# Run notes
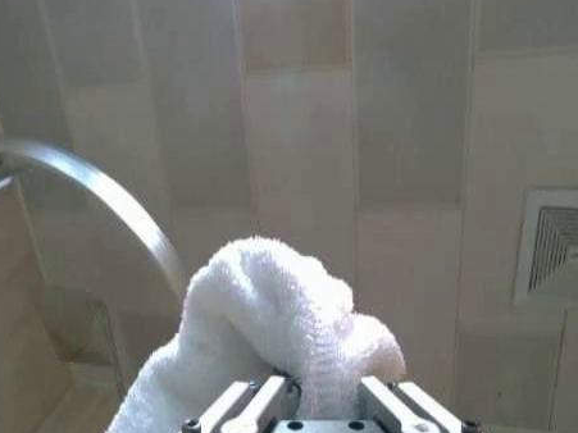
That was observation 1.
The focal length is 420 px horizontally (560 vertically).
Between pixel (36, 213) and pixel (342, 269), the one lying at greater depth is pixel (36, 213).
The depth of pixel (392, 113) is 1.10 m.
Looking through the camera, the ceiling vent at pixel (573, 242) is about 1.06 m away.
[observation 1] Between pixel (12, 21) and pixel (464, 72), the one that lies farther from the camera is pixel (12, 21).
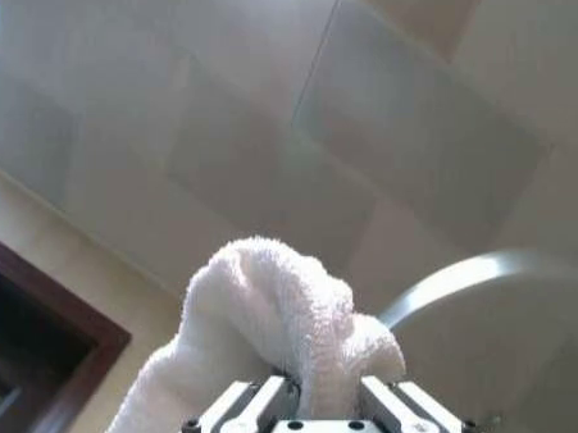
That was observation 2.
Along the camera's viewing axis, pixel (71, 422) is 0.88 m out.
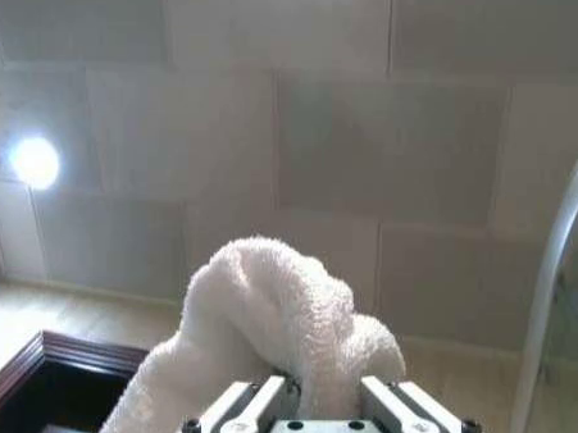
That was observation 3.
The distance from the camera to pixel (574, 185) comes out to 0.71 m.
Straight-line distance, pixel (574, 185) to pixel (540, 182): 0.39 m.
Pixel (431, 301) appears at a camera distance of 1.23 m.
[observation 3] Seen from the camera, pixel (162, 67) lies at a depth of 1.24 m.
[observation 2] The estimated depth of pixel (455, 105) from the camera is 0.87 m.
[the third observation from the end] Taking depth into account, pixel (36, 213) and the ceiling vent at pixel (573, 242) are 1.73 m apart.
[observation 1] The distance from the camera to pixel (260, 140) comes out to 1.22 m.
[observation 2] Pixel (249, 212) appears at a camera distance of 1.08 m.
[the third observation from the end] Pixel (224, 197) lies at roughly 1.32 m from the camera.
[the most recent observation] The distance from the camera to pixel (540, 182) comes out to 1.07 m.
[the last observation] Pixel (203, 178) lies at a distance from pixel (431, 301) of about 0.75 m.
